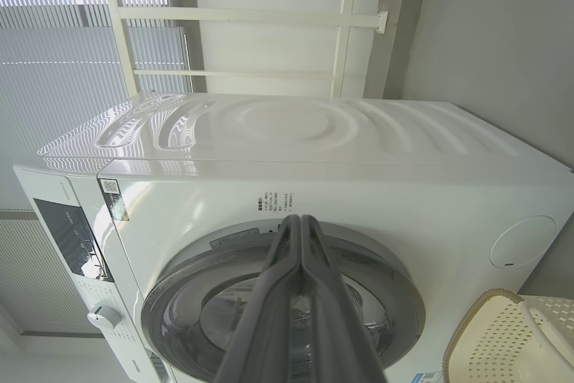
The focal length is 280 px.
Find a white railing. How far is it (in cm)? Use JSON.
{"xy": [344, 20], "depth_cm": 100.0}
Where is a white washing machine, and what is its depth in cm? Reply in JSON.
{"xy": [164, 190], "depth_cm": 34.9}
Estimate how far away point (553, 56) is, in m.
0.455
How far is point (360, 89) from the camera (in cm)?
119.6
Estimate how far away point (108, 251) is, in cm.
39.6
